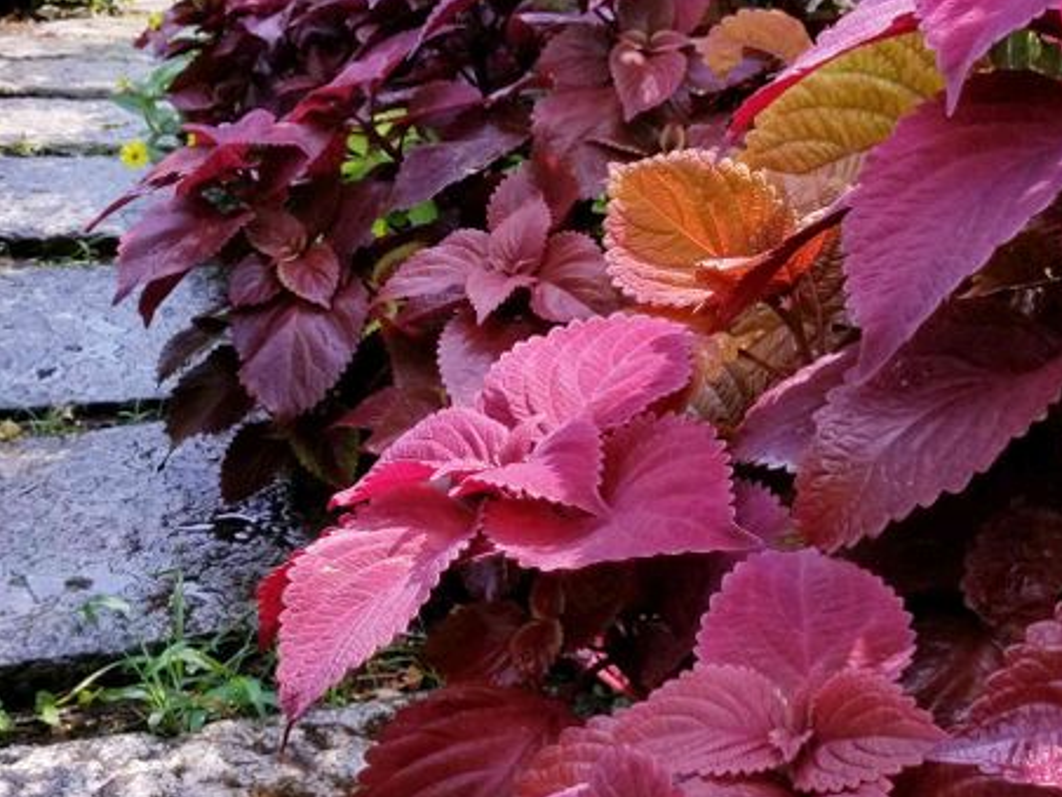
What's the as-the-crow-flies distance from the orange-tinted coleus leaf at (691, 229) to the coleus plant at (438, 109)? Use meters. Just the number. 0.59
The coleus plant at (438, 109) and the orange-tinted coleus leaf at (691, 229): which one is nearer to the camera? orange-tinted coleus leaf
Tell me if the surface at (355, 570) is farther away than the surface at (308, 318). Return a boolean. False
